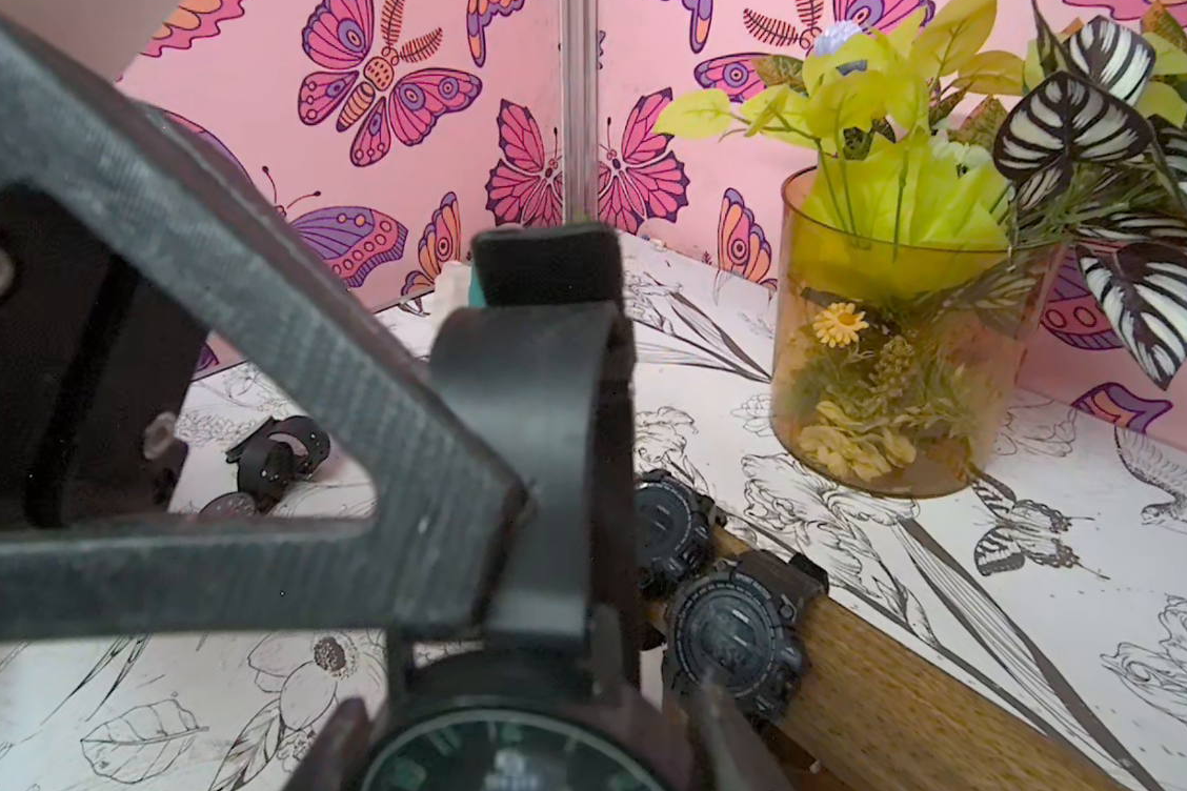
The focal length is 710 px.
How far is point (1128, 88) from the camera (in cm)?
31.7
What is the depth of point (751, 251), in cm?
76.5
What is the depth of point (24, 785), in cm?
32.9
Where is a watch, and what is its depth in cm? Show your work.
Pixel: (735, 615)
Endpoints: (668, 612), (800, 643)
Apparent span = sqrt((800 - 668)**2 + (643 - 612)**2) = 136 px
True span ~ 4.9 cm
Distance = focal length * true span / apparent span = 710 * 4.9 / 136 = 25.6 cm
